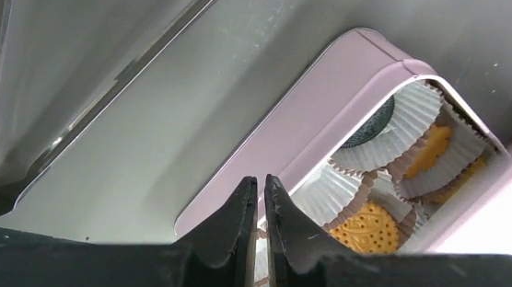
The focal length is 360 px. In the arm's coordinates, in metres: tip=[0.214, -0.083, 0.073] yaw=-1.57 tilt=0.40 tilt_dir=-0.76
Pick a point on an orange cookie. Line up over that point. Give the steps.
Orange cookie: pixel (440, 134)
Spot straight below the gripper: (230, 113)
Gap right in the image ≈ 0.123 m
Gap up in the image ≈ -0.022 m
Image right, in the arm's axes = (cos(yaw), sin(yaw)) = (cos(-1.57), sin(-1.57)) = (0.001, -1.000)
Image up, in the arm's axes = (-sin(yaw), cos(yaw)) = (1.000, 0.001)
Move = gap right · image right + gap up · image up = 0.123 · (0.001, -1.000) + (-0.022) · (1.000, 0.001) = (-0.022, -0.123) m
Goal = tip + move = (0.214, -0.083) + (-0.022, -0.123) = (0.192, -0.206) m
Distance to move = √((-0.022)² + (-0.123)²) = 0.125 m
Already lined up (within 0.02 m)? 0.125 ≥ 0.02, so no
